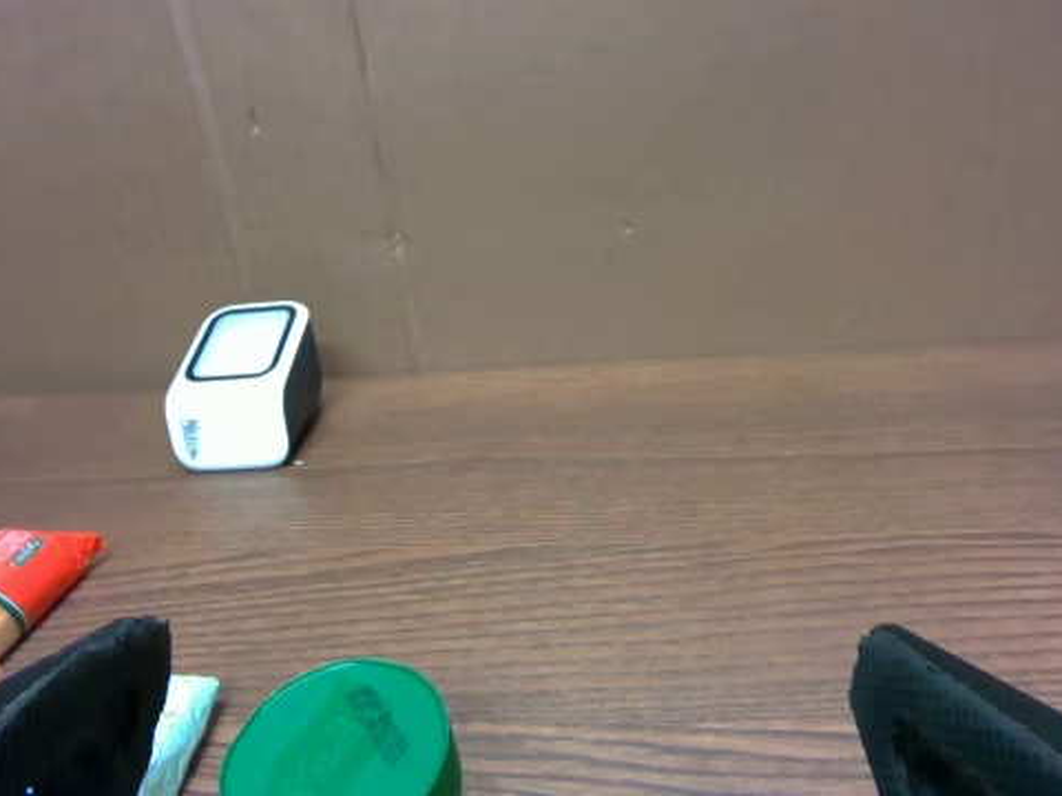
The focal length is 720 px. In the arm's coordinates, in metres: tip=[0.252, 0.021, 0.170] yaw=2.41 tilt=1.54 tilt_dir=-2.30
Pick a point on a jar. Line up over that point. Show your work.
Jar: at (344, 730)
Going straight down, the gripper lands: below the picture
Offset right in the picture ≈ -0.060 m
Offset up in the picture ≈ 0.073 m
Picture right, in the arm's axes = (cos(yaw), sin(yaw)) = (cos(2.41), sin(2.41)) = (-0.744, 0.668)
Picture up, in the arm's axes = (-sin(yaw), cos(yaw)) = (-0.668, -0.744)
Move = offset right × picture right + offset up × picture up = -0.060 × (-0.744, 0.668) + 0.073 × (-0.668, -0.744) = (-0.004, -0.094) m
Goal = tip + move = (0.252, 0.021) + (-0.004, -0.094) = (0.248, -0.073) m
Distance to move = √((-0.004)² + (-0.094)²) = 0.094 m
Already lined up (within 0.02 m)? 0.094 ≥ 0.02, so no
